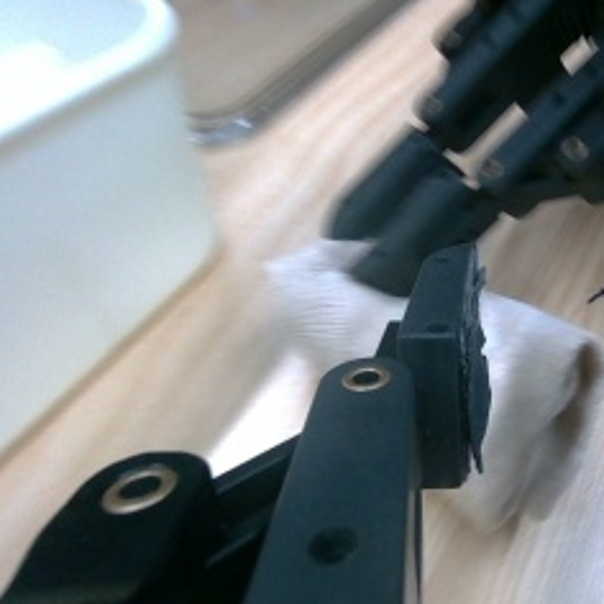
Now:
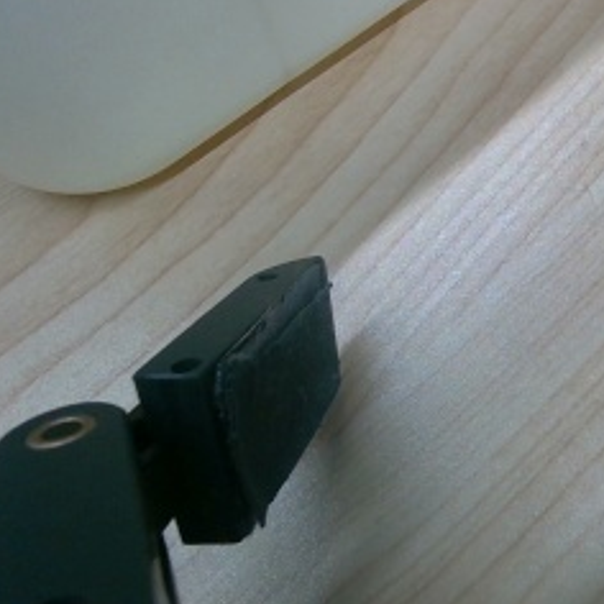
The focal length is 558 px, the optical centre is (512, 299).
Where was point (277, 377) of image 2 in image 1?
on the gripper
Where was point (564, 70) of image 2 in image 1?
out of view
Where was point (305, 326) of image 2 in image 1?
on the gripper
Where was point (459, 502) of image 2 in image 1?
out of view
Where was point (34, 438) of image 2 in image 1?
on the gripper
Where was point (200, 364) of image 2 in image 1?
on the gripper
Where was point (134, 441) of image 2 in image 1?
on the gripper
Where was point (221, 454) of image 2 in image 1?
on the gripper
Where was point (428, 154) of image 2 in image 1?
out of view
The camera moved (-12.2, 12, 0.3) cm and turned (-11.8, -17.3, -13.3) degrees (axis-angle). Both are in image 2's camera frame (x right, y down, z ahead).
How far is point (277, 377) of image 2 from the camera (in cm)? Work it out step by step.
Match in image 1: it moves with the camera, so can't triangulate
Estimated depth ~ 7.4 cm
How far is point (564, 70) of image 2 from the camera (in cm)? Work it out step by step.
Match in image 1: out of view, so can't triangulate
Estimated depth ~ 13.3 cm
